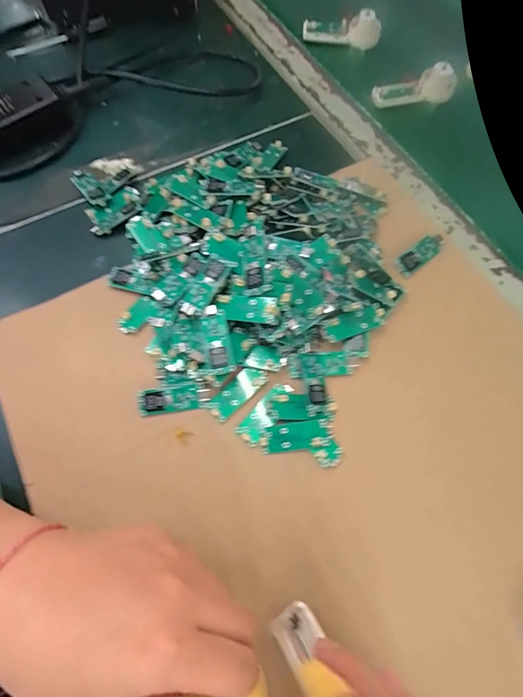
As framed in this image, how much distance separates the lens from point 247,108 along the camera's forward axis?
0.406 m

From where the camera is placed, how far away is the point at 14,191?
14.07 inches

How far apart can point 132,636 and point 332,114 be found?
47.1cm

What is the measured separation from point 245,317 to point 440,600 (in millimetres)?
234

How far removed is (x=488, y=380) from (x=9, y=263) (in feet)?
1.391

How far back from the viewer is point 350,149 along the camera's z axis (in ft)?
1.296

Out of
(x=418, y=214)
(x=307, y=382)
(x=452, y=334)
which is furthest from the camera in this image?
(x=418, y=214)

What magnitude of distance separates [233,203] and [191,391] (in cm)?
15.8

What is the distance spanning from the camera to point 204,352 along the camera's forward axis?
270 mm

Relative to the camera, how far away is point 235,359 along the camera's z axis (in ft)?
0.905

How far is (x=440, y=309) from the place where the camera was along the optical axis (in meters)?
0.308

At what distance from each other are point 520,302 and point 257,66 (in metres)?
0.387

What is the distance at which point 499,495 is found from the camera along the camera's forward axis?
0.269m

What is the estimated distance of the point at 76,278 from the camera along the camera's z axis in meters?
0.323

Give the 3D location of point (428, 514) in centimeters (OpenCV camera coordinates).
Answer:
(12.6, 12.5, 27.6)

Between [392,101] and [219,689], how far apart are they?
52.1cm

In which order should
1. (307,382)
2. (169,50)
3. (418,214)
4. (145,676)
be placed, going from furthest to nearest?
(169,50) > (418,214) > (307,382) > (145,676)

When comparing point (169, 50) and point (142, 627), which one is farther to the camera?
point (169, 50)

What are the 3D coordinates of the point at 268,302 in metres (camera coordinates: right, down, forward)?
(0.005, -0.034, 0.267)

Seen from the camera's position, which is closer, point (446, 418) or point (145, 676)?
point (145, 676)

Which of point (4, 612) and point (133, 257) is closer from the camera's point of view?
point (4, 612)

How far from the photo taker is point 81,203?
354 mm

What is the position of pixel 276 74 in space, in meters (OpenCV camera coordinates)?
(0.017, -0.318, 0.430)
